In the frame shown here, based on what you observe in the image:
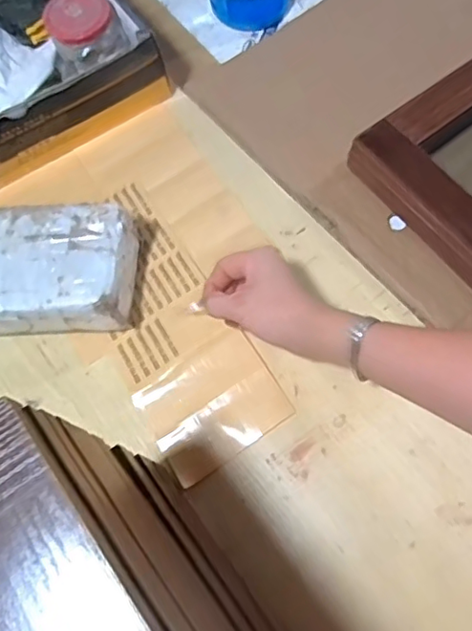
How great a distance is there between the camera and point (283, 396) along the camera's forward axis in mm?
505

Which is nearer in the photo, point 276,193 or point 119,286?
point 119,286

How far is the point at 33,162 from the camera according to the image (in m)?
0.646

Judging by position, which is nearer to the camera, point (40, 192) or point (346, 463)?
point (346, 463)

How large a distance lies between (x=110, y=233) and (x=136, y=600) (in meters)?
0.341

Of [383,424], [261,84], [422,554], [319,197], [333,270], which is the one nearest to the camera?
[422,554]

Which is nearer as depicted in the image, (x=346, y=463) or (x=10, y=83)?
(x=346, y=463)

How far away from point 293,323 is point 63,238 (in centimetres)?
22.2

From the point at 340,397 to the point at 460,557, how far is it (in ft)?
0.502

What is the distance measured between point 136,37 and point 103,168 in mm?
141

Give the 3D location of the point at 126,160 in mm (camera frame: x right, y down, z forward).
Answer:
(-116, -171, 623)

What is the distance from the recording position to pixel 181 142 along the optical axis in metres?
0.612

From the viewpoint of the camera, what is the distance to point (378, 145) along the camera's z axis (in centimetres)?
53.0

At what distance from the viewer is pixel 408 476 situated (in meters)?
0.463

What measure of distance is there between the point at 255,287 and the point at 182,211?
0.553 ft

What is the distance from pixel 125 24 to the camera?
564 millimetres

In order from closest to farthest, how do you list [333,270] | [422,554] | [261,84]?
[422,554] < [333,270] < [261,84]

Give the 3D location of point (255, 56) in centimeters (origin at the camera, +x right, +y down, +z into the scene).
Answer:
(2.6, -32.6, 68.4)

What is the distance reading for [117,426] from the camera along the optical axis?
0.520m

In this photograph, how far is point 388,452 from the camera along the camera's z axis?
0.474m

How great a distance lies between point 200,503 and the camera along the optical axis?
0.487m

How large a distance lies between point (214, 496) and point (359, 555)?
125 millimetres

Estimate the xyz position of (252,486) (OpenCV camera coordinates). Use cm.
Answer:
(1.7, 13.9, 48.7)
